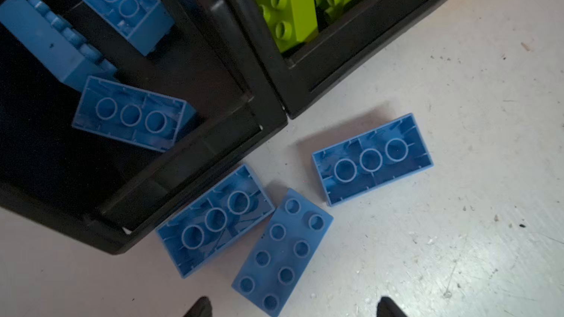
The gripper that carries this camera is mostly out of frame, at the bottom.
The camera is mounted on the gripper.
Measured against the claw, the side-lying blue brick at (231, 208) lies left.
Measured along the approach axis, the fingertips are short of the side-lying blue brick at (231, 208) by 6 cm.
Measured along the approach axis, the fingertips are short of the blue lego at (281, 255) by 5 cm.
